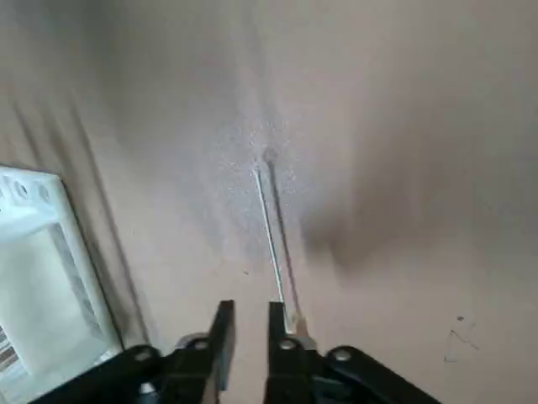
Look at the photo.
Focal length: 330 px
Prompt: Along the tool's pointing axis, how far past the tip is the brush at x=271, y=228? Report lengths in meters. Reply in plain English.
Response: Around 0.026 metres forward.

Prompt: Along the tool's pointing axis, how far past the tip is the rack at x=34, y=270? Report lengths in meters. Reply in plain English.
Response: Around 0.121 metres forward.

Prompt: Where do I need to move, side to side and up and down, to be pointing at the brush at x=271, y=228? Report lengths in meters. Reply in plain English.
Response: Adjust 0.009 metres right and 0.038 metres up.

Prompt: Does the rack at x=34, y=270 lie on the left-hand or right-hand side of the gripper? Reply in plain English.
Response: Easy: left.

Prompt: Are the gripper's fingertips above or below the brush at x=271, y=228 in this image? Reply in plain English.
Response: The gripper's fingertips appear below the brush at x=271, y=228 in the image.

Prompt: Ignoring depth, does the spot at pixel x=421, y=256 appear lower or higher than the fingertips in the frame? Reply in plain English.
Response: In the frame, the spot at pixel x=421, y=256 appears higher than the fingertips.

